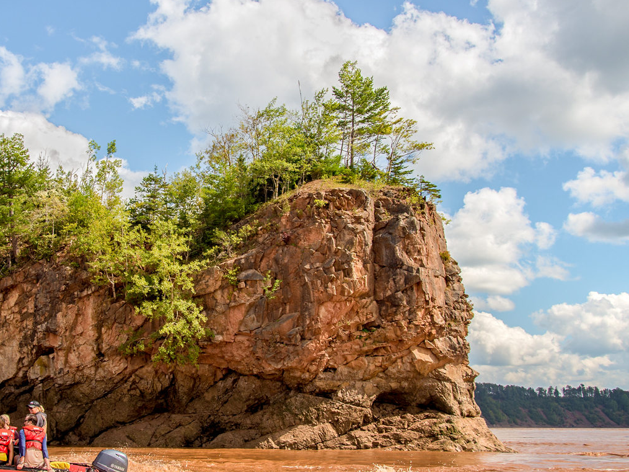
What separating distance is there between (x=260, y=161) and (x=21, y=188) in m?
13.4

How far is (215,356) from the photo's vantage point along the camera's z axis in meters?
24.2

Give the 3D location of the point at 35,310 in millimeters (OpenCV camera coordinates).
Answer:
(-12738, 3403, 24642)

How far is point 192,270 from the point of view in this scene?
24645 mm

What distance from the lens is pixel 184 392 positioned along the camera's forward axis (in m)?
24.6

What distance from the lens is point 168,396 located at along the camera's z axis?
24696 millimetres

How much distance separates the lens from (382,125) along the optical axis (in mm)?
31313

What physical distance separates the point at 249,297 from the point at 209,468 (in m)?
10.0

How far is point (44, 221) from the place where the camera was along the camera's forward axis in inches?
1026

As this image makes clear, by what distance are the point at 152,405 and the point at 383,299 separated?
10947mm

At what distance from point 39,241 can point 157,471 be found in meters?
16.1

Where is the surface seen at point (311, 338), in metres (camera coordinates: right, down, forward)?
(-0.21, 4.17, 23.72)

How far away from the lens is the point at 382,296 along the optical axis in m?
25.2

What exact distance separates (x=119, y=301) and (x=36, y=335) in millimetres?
4208

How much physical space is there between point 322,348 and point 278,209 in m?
6.45

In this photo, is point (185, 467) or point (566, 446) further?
point (566, 446)

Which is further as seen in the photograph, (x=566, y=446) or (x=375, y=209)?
(x=566, y=446)

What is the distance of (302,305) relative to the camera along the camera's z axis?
78.9ft

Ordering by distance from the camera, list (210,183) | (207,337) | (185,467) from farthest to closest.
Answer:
(210,183)
(207,337)
(185,467)

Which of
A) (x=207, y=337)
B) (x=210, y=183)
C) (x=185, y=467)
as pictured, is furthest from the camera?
(x=210, y=183)

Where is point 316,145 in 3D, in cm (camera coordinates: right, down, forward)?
(-6, -463, 3092)

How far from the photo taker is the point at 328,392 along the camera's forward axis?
79.8ft
